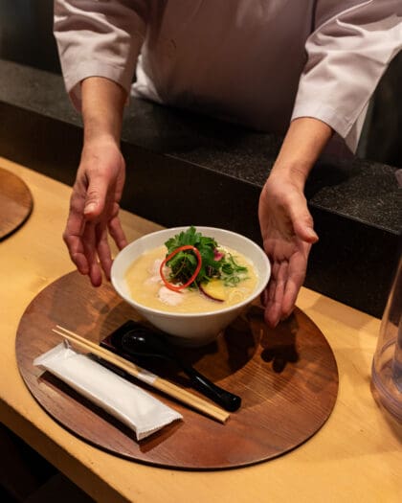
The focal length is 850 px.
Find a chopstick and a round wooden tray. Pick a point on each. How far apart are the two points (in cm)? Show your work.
Chopstick: at (142, 373), depth: about 94.6 cm
Round wooden tray: at (232, 361), depth: about 98.4 cm
Difference in the image plane: about 10.2 cm
Depth difference = 98.4 - 94.6 = 3.8 cm
Straight-line distance = sqrt(difference in the image plane^2 + depth difference^2) = sqrt(10.2^2 + 3.8^2) = 10.9 cm
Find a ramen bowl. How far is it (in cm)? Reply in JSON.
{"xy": [189, 320], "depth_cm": 91.3}
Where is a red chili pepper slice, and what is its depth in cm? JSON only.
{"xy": [191, 278], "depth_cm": 97.0}
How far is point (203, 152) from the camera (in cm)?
122.1
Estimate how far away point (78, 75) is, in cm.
121.8
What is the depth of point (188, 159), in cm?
120.1
